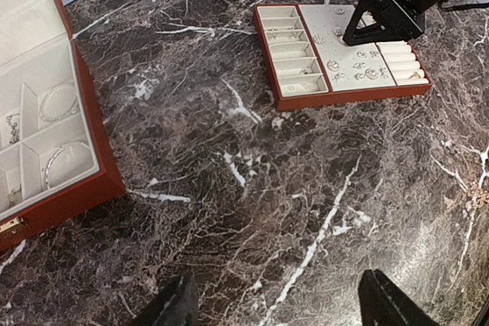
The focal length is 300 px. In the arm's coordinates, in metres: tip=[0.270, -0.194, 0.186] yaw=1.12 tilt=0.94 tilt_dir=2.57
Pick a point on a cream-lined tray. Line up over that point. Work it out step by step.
Cream-lined tray: at (310, 61)
Going straight down, the gripper lands at: (249, 285)
Error right in the image ≈ 0.064 m
Error up in the image ≈ 0.239 m
Image right, in the arm's axes = (cos(yaw), sin(yaw)) = (cos(1.12), sin(1.12)) = (0.436, 0.900)
Image up, in the arm's axes = (-sin(yaw), cos(yaw)) = (-0.900, 0.436)
Move = error right × image right + error up × image up = 0.064 × (0.436, 0.900) + 0.239 × (-0.900, 0.436) = (-0.187, 0.162) m
Target = tip + move = (0.270, -0.194) + (-0.187, 0.162) = (0.083, -0.032) m
Distance to move = √((-0.187)² + 0.162²) = 0.247 m
Lined up before the move (within 0.02 m)? 0.247 ≥ 0.02, so no
